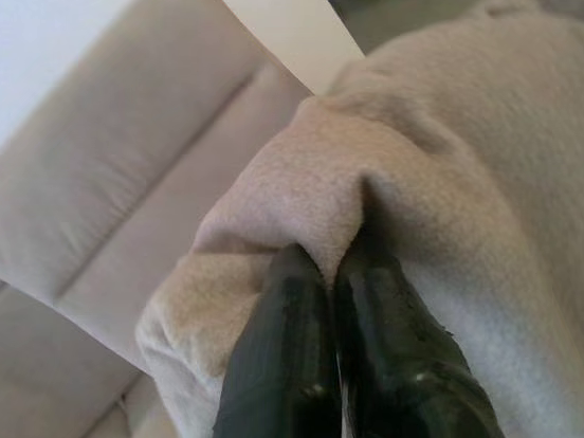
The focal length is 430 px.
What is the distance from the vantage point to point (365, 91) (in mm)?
103

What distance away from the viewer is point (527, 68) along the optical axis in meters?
0.111

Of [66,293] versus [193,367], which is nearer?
[193,367]

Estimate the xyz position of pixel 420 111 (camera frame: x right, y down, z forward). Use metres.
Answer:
(0.030, -0.025, 0.100)

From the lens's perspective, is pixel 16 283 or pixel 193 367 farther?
pixel 16 283

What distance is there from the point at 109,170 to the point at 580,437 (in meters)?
0.711

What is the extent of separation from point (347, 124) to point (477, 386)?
0.187 ft

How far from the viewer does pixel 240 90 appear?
2.414 feet

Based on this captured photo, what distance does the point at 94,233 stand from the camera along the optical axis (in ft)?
2.354

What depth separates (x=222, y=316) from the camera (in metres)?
0.100

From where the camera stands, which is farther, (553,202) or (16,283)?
(16,283)

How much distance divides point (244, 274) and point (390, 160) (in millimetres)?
45

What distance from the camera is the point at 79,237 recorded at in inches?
28.03

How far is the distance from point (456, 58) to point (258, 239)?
0.069m

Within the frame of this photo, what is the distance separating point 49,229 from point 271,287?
2.397ft

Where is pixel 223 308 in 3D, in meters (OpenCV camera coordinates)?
(-0.016, 0.021, 0.102)

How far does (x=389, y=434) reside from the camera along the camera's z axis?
64 mm

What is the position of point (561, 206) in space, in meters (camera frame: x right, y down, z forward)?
(0.063, -0.003, 0.102)

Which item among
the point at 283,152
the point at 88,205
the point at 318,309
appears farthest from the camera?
the point at 88,205

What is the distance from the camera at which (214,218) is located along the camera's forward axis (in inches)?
4.43

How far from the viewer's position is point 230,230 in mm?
106

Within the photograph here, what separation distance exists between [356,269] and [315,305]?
0.011m

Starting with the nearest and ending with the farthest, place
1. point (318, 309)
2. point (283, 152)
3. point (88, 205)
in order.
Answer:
point (318, 309), point (283, 152), point (88, 205)
